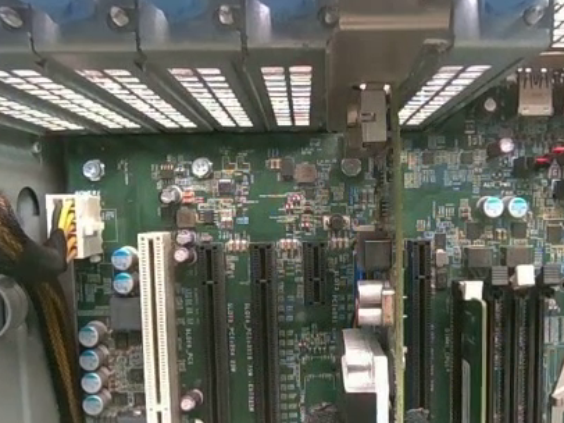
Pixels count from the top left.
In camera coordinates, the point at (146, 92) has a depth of 0.150 meters.
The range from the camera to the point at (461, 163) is 0.217 meters.
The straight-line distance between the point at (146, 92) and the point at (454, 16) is 0.081 meters.
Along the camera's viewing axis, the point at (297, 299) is 0.219 meters out.
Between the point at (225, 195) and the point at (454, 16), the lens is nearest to the point at (454, 16).
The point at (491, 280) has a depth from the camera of 0.198 meters.
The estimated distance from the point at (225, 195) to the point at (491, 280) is 0.108 meters.
